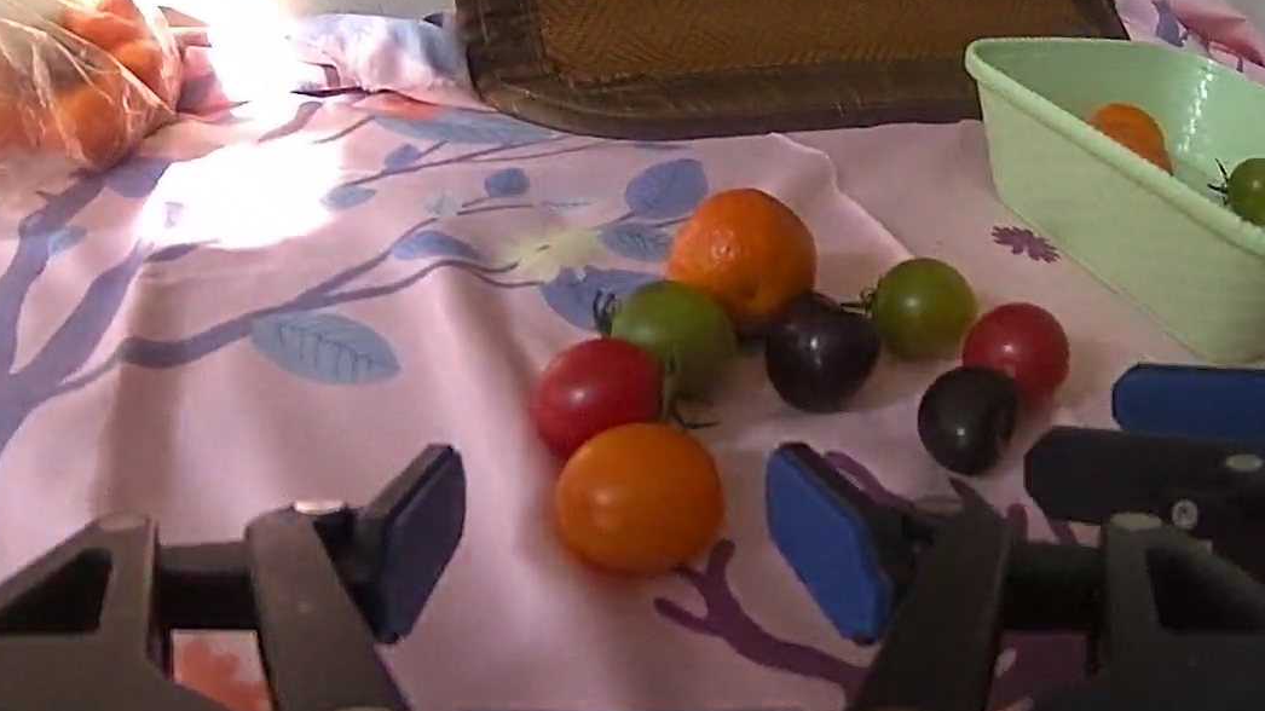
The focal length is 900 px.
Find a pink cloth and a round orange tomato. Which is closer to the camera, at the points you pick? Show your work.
Pink cloth: at (227, 327), depth: about 22.9 cm
Round orange tomato: at (637, 501), depth: about 16.7 cm
Comparison: 16.7 < 22.9
Closer: round orange tomato
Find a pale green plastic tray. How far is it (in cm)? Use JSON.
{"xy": [1228, 288], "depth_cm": 22.8}
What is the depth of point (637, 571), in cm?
17.0
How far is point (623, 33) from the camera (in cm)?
42.0
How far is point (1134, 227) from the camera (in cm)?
25.6
